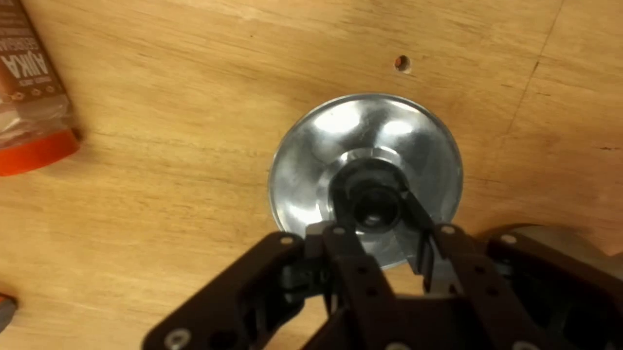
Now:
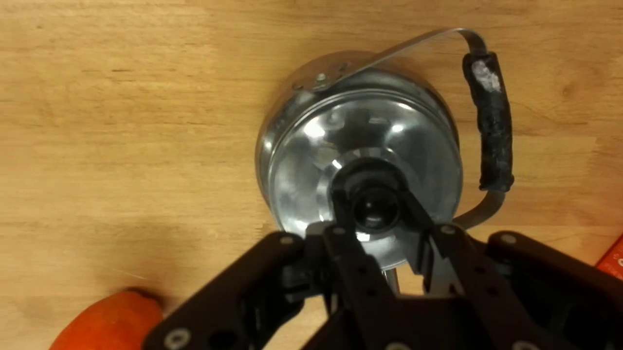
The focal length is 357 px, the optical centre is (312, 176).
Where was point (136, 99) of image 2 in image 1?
hidden
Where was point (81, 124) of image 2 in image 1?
hidden
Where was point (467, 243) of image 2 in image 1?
on the gripper
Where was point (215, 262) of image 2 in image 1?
out of view
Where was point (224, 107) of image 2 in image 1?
hidden
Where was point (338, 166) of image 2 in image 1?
moved
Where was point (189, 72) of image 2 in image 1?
hidden
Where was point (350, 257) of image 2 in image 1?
on the gripper
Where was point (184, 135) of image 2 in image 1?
hidden
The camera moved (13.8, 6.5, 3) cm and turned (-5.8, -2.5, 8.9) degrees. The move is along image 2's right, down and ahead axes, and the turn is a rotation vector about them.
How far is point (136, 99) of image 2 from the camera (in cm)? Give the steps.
Match in image 1: hidden, so can't triangulate
Depth by eye: about 23.6 cm
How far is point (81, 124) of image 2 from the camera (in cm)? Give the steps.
Match in image 1: hidden, so can't triangulate
Depth by eye: about 24.3 cm
